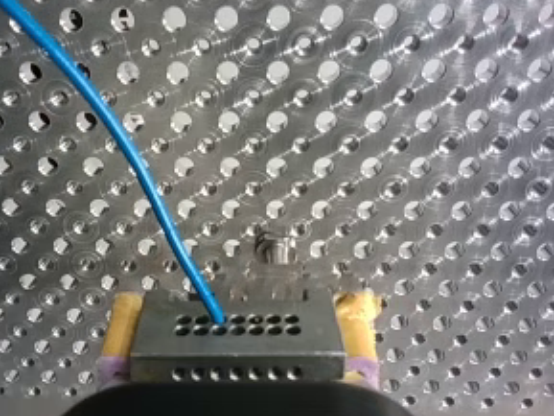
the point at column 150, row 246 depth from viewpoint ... 29.1cm
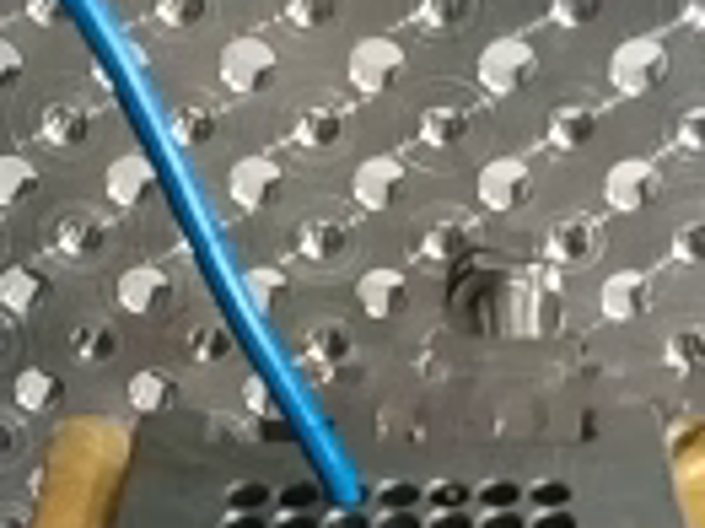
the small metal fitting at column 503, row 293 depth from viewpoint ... 28.1cm
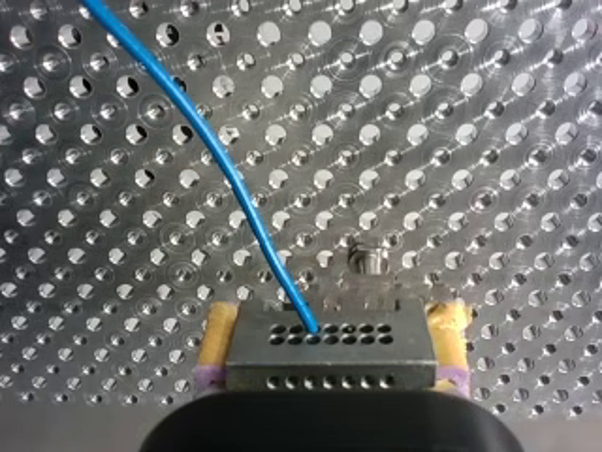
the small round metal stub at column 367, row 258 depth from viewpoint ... 27.9cm
